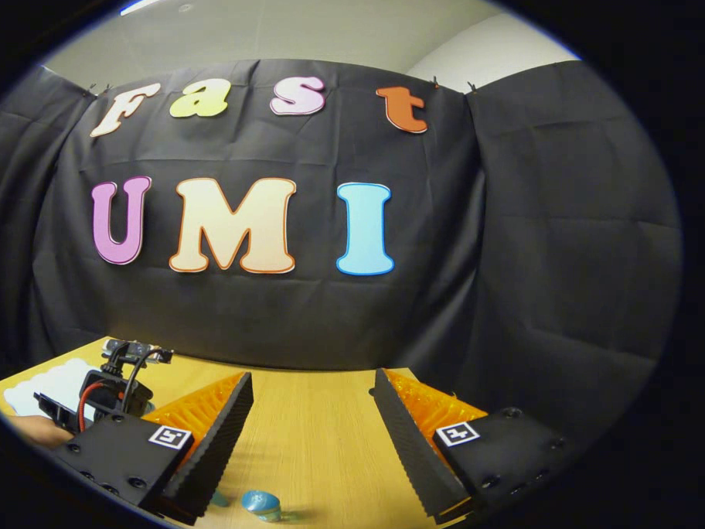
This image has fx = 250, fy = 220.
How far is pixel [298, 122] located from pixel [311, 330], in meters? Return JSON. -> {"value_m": 0.762}
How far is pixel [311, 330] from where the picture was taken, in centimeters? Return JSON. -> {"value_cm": 70.1}
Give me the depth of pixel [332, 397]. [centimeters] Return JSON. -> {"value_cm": 57.0}
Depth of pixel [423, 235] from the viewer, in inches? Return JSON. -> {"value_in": 31.2}
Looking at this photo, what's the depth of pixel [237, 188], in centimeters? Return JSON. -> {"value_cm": 63.3}
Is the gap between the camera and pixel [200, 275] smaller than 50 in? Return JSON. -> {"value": true}
